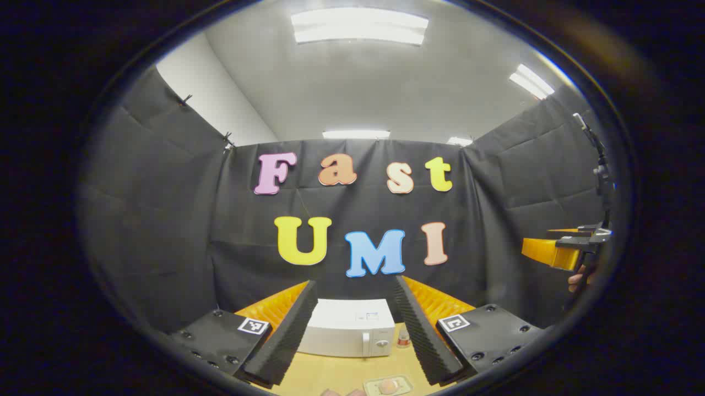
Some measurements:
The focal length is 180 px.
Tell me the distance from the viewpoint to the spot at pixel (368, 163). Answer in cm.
132.8

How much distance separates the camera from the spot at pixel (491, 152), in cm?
103.4

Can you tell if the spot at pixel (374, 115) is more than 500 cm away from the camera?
Nope

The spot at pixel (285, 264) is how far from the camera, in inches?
40.2

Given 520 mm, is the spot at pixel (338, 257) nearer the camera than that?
Nope

